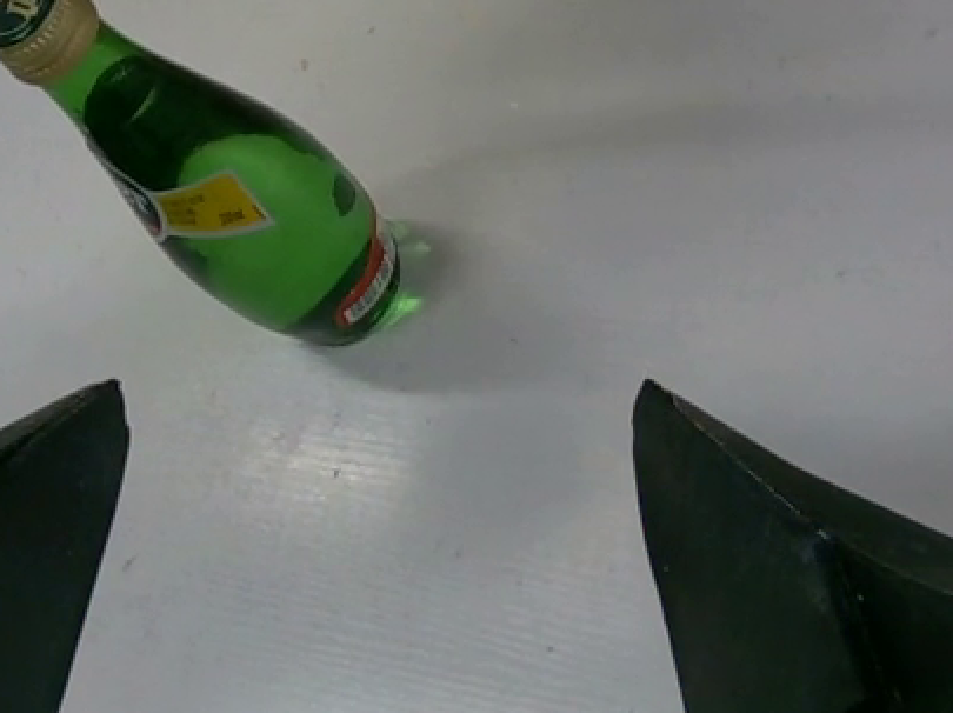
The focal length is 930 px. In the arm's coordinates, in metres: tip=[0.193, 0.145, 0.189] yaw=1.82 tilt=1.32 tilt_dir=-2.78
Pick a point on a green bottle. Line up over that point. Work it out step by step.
Green bottle: at (224, 196)
Going straight down, the gripper lands at: (628, 562)
Gap right in the image ≈ -0.092 m
Gap up in the image ≈ 0.102 m
Image right, in the arm's axes = (cos(yaw), sin(yaw)) = (cos(1.82), sin(1.82)) = (-0.247, 0.969)
Image up, in the arm's axes = (-sin(yaw), cos(yaw)) = (-0.969, -0.247)
Move = gap right · image right + gap up · image up = -0.092 · (-0.247, 0.969) + 0.102 · (-0.969, -0.247) = (-0.076, -0.114) m
Goal = tip + move = (0.193, 0.145) + (-0.076, -0.114) = (0.117, 0.031) m
Length of the move = √((-0.076)² + (-0.114)²) = 0.137 m
Lined up before the move (within 0.02 m)? 0.137 ≥ 0.02, so no
